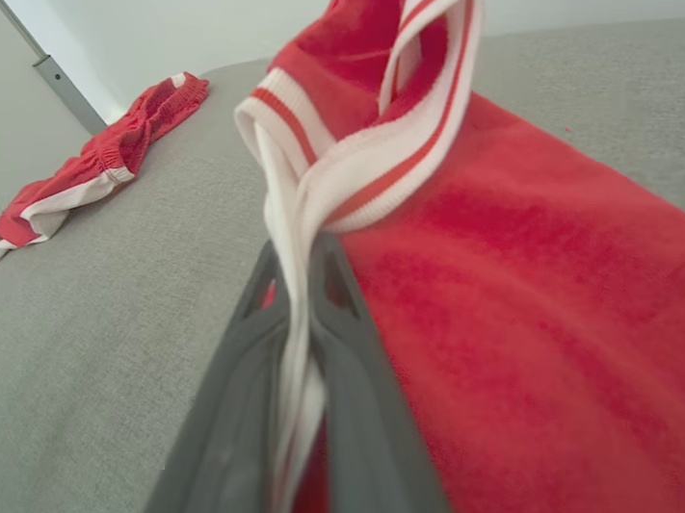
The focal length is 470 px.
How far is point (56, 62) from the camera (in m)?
1.023
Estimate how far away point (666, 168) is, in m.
0.209
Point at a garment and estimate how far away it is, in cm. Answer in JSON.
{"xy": [102, 169], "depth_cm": 40.9}
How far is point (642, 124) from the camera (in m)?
0.234
